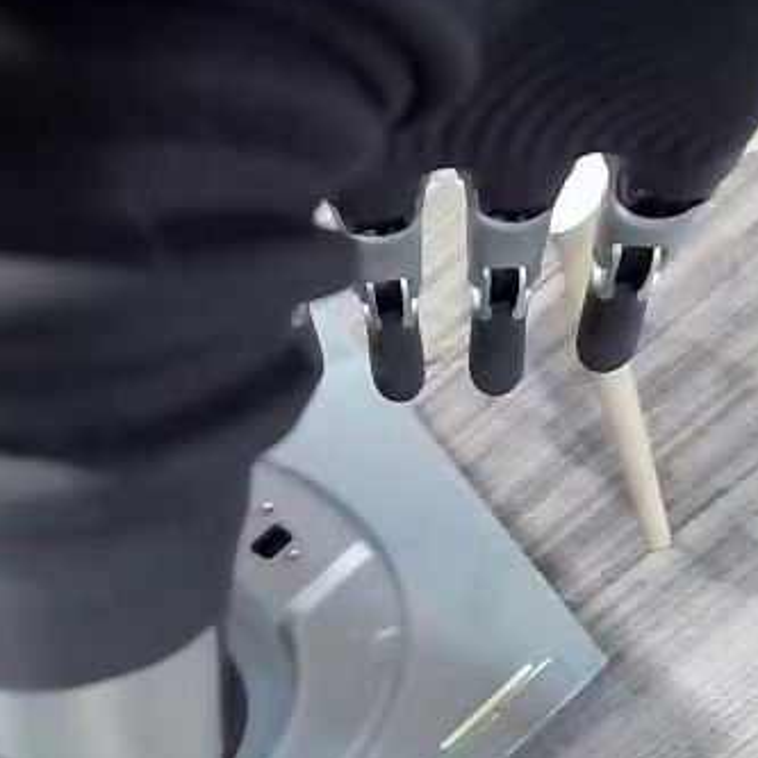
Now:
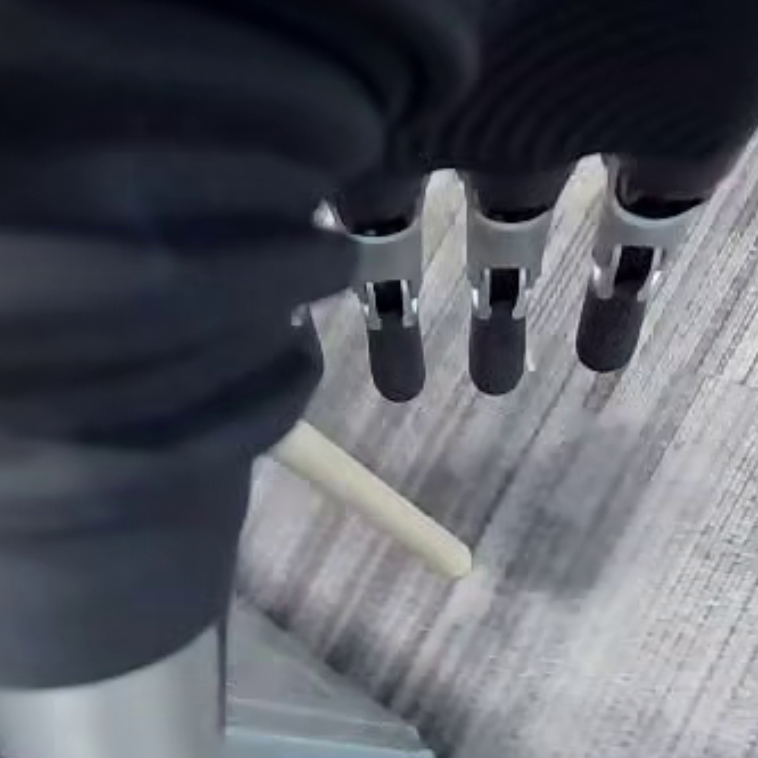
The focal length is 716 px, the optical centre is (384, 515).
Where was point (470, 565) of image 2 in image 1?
[668, 543]
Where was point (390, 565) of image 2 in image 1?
[596, 522]
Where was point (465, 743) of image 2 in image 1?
[624, 662]
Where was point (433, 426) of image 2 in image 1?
[669, 431]
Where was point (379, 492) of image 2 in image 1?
[652, 472]
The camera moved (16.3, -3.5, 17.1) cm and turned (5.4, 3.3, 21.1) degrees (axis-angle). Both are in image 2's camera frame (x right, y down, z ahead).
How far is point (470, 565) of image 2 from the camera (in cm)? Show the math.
Match in image 1: (668, 543)
Lens distortion: small
Corrected for the turn = (668, 543) rotated by (-5.4, -3.3, -21.1) degrees = (626, 513)
Shift in x = 626 - 470 = 156 px
Pixels from centre = 626 - 384 = 242 px
Depth = (focal length * move right - pixels from centre * move ahead) / shift = (716 * 16.3 - 242 * 17.1) / 156 = (11670.8 - 4138.2) / 156 = 7532.6 / 156 = 48.3 cm
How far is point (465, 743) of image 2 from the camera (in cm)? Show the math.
Match in image 1: (624, 662)
Lens distortion: small
Corrected for the turn = (624, 662) rotated by (-5.4, -3.3, -21.1) degrees = (632, 639)
Shift in x = 632 - 465 = 167 px
Pixels from centre = 632 - 384 = 248 px
Depth = (focal length * move right - pixels from centre * move ahead) / shift = (716 * 16.3 - 248 * 17.1) / 167 = (11670.8 - 4240.8) / 167 = 7430 / 167 = 44.5 cm
